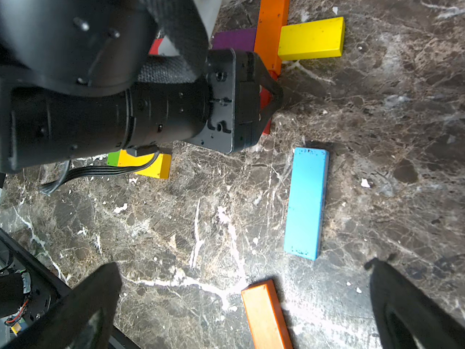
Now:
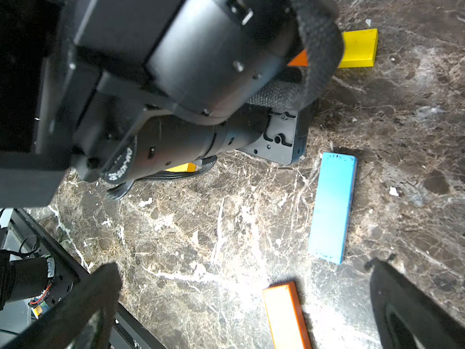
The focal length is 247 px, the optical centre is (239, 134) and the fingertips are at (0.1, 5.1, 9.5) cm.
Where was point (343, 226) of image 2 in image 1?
[318, 221]
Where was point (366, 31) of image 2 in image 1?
[332, 19]
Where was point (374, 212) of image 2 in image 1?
[347, 205]
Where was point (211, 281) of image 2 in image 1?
[191, 285]
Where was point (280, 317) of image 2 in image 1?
[260, 317]
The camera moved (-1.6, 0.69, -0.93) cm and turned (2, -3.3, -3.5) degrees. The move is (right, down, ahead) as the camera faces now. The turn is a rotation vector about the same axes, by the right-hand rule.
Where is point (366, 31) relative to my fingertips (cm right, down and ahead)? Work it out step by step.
Match in image 1: (332, 19)
Lens distortion: small
With the camera's turn undone = (332, 19) rotated by (-2, 3.3, 3.5) degrees = (354, 33)
Disparity in x = 354 − 366 = -12 px
Pixels from centre = 354 − 239 = 115 px
Depth = (focal length × move right − pixels from centre × move ahead) ÷ disparity = (247 × (-1.6) − 115 × (-0.93)) ÷ (-12) = (-395.2 − (-106.95)) ÷ (-12) = -288.25 ÷ (-12) = 24.0 cm
Right of the camera ≈ 12.3 cm
Down from the camera ≈ -9.4 cm
Offset = (right, down, depth) − fingertips = (12.3, -9.4, 24.0) − (0.1, 5.1, 9.5) = (12.2, -14.5, 14.5) cm
Would the fingertips close on that exact spot? no
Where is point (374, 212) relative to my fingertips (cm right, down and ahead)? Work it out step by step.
Match in image 1: (347, 205)
Lens distortion: small
With the camera's turn undone = (347, 205) rotated by (-2, 3.3, 3.5) degrees = (361, 224)
Disparity in x = 361 − 374 = -13 px
Pixels from centre = 361 − 239 = 122 px
Depth = (focal length × move right − pixels from centre × move ahead) ÷ disparity = (247 × (-1.6) − 122 × (-0.93)) ÷ (-13) = (-395.2 − (-113.46)) ÷ (-13) = -281.74 ÷ (-13) = 21.7 cm
Right of the camera ≈ 11.9 cm
Down from the camera ≈ 6.3 cm
Offset = (right, down, depth) − fingertips = (11.9, 6.3, 21.7) − (0.1, 5.1, 9.5) = (11.8, 1.2, 12.2) cm
Would the fingertips close on that exact spot? no
